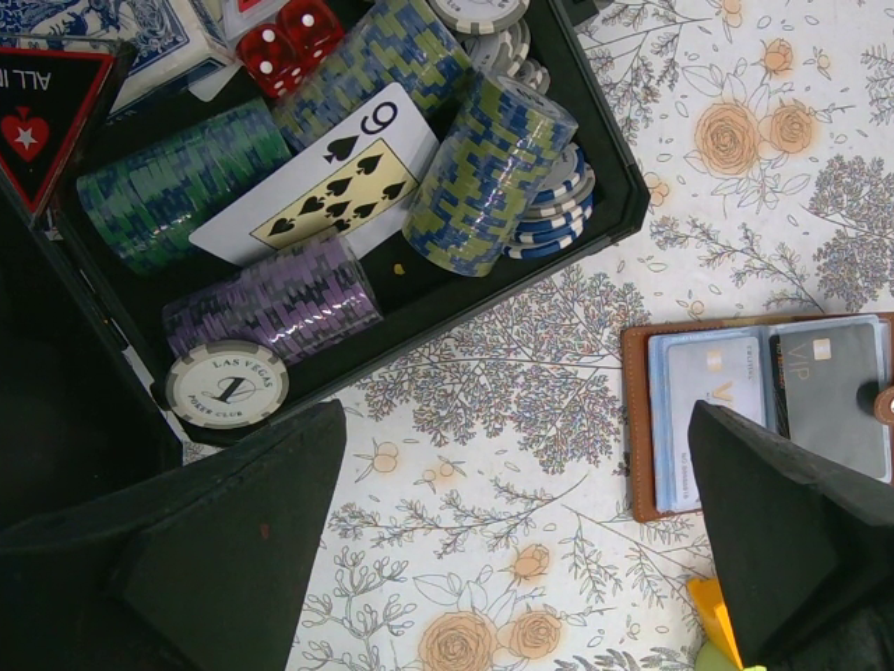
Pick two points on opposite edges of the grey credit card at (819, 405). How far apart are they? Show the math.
True span ~ 4.6 cm
Edge pixels: (785, 409), (873, 401)
Span in the image = sqrt((873 - 785)**2 + (409 - 401)**2) = 88 px
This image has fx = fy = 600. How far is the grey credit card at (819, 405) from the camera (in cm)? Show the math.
Distance = focal length * true span / span in the image = 600 * 4.6 / 88 = 31.4 cm
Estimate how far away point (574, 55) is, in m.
0.246
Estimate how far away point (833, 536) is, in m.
0.082
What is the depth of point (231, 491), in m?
0.091
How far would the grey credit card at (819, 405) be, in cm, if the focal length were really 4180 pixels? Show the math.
Distance = focal length * true span / span in the image = 4180 * 4.6 / 88 = 218.5 cm
